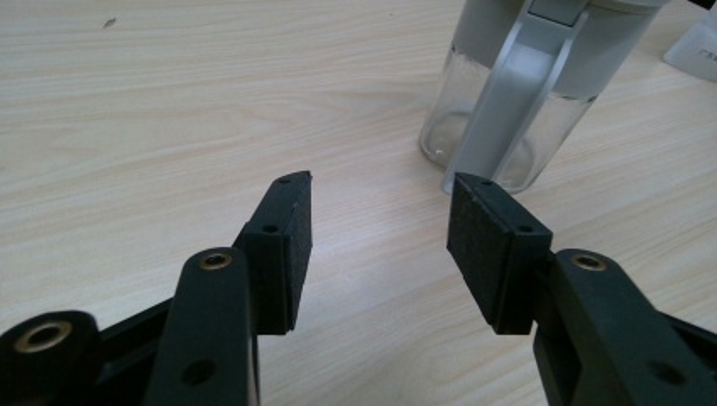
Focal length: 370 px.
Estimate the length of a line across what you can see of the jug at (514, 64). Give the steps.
Real size ≈ 7.3 cm
Edge pixels: (458, 22), (582, 115)
Size in pixels = √((582 − 458)² + (115 − 22)²) = 155 px
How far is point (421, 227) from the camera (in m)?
0.191
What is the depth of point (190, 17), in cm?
29.4
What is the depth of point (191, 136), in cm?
21.0
